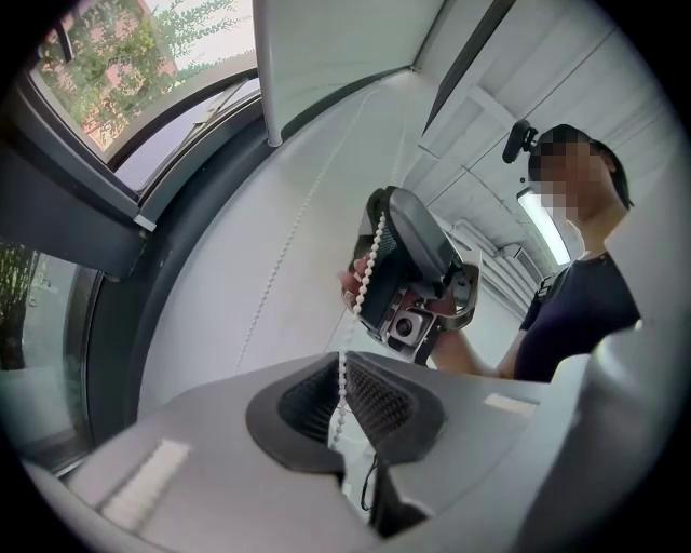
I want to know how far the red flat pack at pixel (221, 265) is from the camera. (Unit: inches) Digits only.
No red flat pack visible.
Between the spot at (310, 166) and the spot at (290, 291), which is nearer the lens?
spot at (290, 291)
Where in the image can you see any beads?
(343, 379)
